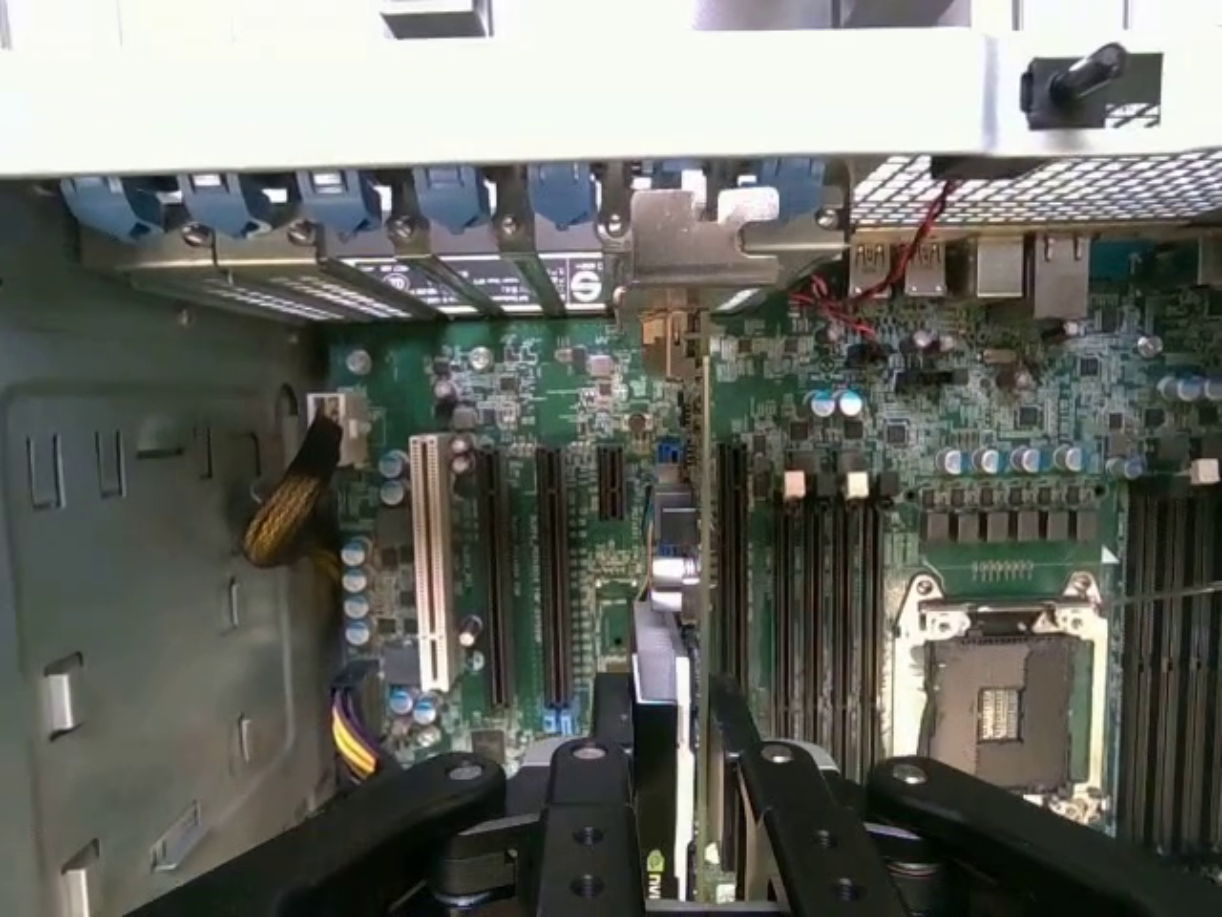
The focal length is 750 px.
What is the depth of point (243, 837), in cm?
20.5
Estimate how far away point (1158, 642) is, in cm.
26.3
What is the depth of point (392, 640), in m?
0.262
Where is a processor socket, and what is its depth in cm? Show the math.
Position in the image: (1001, 696)
Opposite edges: (890, 691), (1104, 696)
Size in pixels = √((1104 - 890)² + (696 - 691)²) = 214 px
Real size ≈ 7.7 cm
Depth = focal length × real size / size in pixels = 750 × 7.7 / 214 = 27.0 cm
